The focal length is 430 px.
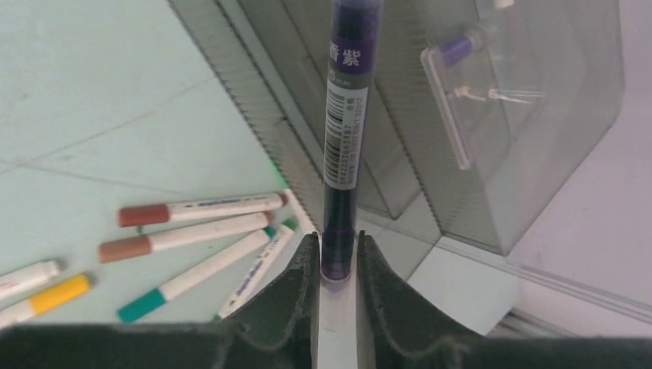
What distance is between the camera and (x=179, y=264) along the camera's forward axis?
31.0cm

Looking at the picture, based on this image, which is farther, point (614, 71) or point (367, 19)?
point (614, 71)

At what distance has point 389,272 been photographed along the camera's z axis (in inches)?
4.08

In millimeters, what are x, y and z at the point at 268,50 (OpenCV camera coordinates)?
(-40, -92, 298)

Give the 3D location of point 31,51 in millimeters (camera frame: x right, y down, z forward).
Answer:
(-160, -72, 238)

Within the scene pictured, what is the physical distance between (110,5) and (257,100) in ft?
0.37

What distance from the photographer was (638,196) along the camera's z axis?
45.3 cm

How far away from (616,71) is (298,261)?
12.28 inches

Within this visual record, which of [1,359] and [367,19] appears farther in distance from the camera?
[367,19]

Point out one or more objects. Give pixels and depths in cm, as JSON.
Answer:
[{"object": "purple pen", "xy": [346, 133], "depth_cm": 9.8}]

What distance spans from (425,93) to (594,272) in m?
0.46

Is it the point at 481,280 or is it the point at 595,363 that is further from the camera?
the point at 481,280

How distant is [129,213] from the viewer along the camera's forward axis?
27.8 centimetres

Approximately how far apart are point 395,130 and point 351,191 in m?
0.16

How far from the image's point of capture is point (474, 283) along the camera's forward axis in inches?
21.86

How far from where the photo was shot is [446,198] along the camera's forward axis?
0.27 m

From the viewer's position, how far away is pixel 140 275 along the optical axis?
29.4cm

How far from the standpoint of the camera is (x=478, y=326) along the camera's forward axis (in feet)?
1.92
